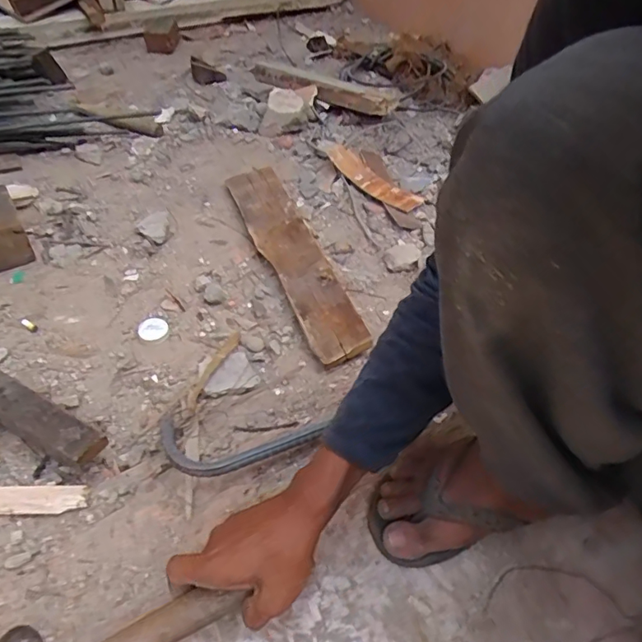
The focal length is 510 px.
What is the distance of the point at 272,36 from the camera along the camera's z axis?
51.60 inches

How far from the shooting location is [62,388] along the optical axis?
64.1 centimetres

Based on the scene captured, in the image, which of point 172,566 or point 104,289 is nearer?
point 172,566

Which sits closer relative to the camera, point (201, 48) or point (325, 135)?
point (325, 135)

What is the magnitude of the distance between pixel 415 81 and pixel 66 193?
819mm

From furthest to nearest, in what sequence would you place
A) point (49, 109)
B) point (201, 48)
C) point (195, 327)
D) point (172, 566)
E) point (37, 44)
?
point (201, 48) → point (37, 44) → point (49, 109) → point (195, 327) → point (172, 566)

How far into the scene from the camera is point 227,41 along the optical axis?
1.329 m

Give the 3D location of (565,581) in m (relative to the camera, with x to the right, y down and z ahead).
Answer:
(0.227, 0.241, 0.473)

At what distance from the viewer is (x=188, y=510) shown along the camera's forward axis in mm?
510

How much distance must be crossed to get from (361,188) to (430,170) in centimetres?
15.5

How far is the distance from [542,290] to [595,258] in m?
0.022

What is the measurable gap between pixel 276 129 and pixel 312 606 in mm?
879

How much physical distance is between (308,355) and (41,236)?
0.491 m

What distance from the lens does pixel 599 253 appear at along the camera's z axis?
0.572ft

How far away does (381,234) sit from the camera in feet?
2.867

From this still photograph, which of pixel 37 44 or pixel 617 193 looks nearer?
pixel 617 193

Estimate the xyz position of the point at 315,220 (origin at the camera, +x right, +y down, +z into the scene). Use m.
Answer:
(-0.009, -0.174, 0.888)

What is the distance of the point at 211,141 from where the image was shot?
3.388ft

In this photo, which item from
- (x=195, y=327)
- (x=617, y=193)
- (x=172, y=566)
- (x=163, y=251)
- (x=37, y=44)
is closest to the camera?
(x=617, y=193)

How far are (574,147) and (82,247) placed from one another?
792 mm

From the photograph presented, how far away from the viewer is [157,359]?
0.683 metres

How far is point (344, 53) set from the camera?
131.6 cm

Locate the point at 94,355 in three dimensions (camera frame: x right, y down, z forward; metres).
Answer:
(-0.304, 0.046, 0.686)
